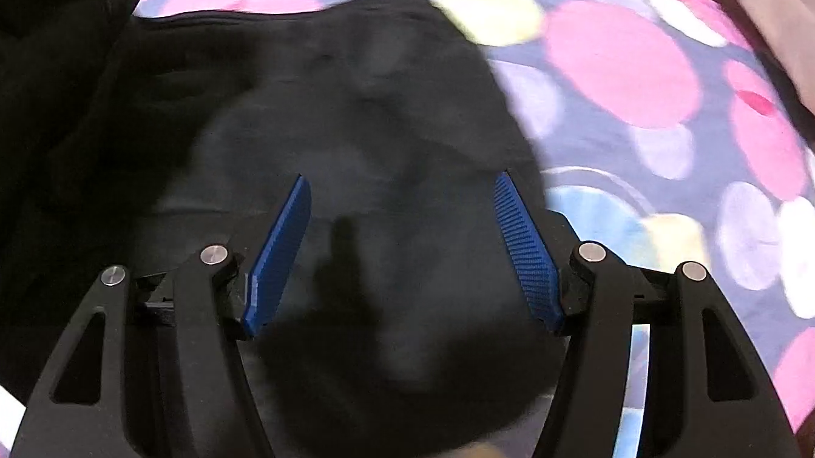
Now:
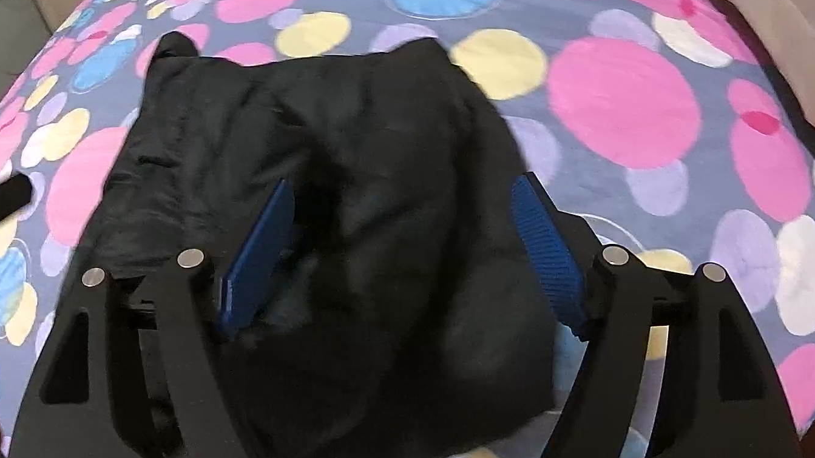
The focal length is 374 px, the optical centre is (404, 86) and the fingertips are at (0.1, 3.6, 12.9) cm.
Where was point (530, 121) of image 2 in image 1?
[528, 69]
